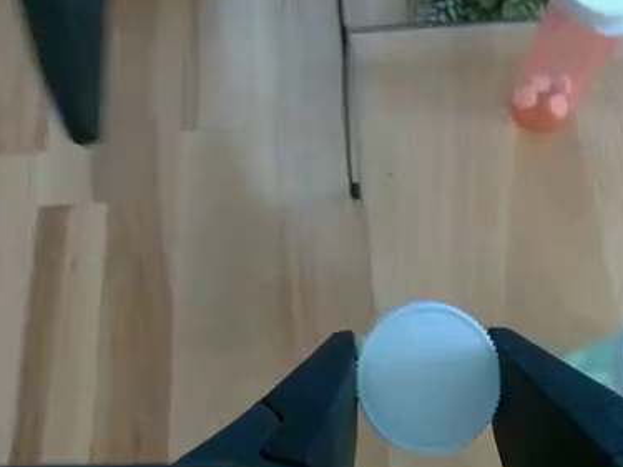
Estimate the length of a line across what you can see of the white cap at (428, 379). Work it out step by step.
True size ≈ 2.7 cm
Endpoints: (428, 301), (428, 452)
Size in the image = 452 − 301 = 151 px
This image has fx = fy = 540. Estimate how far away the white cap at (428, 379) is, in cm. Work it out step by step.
Distance from the camera = focal length × true size / size in the image = 540 × 2.7 / 151 = 9.7 cm
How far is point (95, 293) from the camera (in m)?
0.328
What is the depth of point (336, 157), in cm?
35.9
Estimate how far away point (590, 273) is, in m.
0.185
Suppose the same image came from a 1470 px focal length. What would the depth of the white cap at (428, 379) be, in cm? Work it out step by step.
Distance from the camera = focal length × true size / size in the image = 1470 × 2.7 / 151 = 26.3 cm
